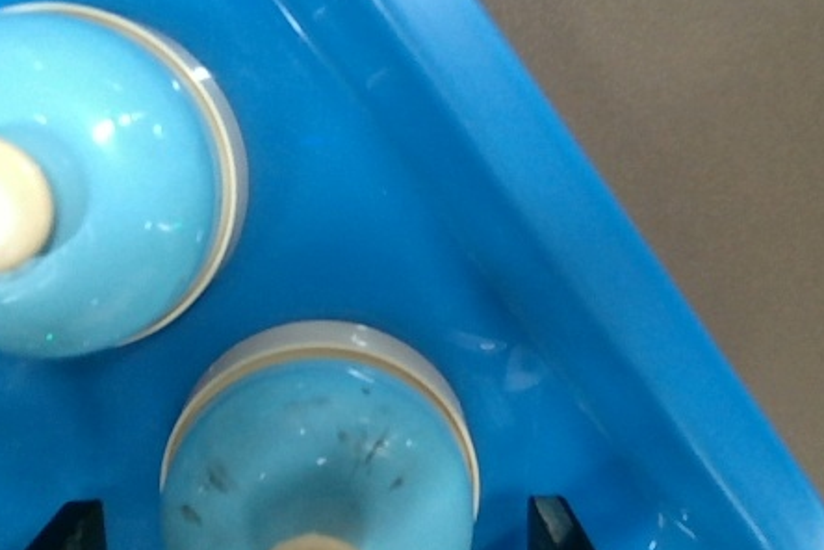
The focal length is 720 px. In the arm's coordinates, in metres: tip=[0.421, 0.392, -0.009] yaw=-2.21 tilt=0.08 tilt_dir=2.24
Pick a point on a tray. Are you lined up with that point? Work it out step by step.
Tray: pixel (427, 207)
Where the gripper would land: (316, 509)
Gap right in the picture ≈ 0.024 m
Gap up in the picture ≈ 0.070 m
Picture right, in the arm's axes = (cos(yaw), sin(yaw)) = (cos(-2.21), sin(-2.21)) = (-0.597, -0.803)
Picture up, in the arm's axes = (-sin(yaw), cos(yaw)) = (0.803, -0.597)
Move = gap right × picture right + gap up × picture up = 0.024 × (-0.597, -0.803) + 0.070 × (0.803, -0.597) = (0.042, -0.061) m
Goal = tip + move = (0.421, 0.392) + (0.042, -0.061) = (0.463, 0.331) m
Distance to move = √(0.042² + (-0.061)²) = 0.074 m
Lined up (within 0.02 m)? 0.074 ≥ 0.02, so no
